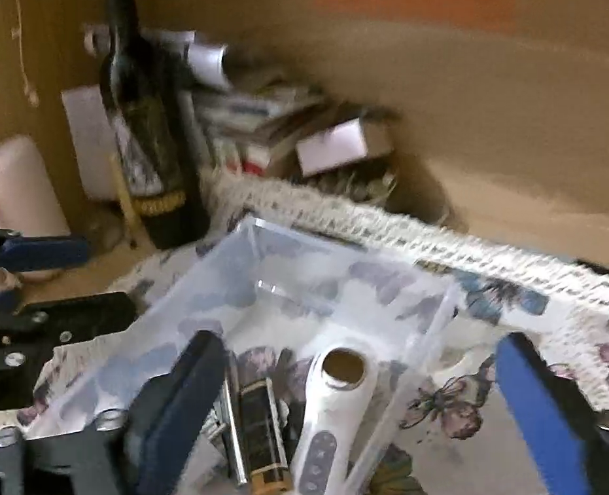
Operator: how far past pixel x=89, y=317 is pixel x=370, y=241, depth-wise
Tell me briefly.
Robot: Just about 21.9 cm.
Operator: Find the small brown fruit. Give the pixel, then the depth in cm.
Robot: I don't see the small brown fruit anywhere in the frame.
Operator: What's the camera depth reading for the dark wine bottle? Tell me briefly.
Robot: Looks like 34.1 cm.
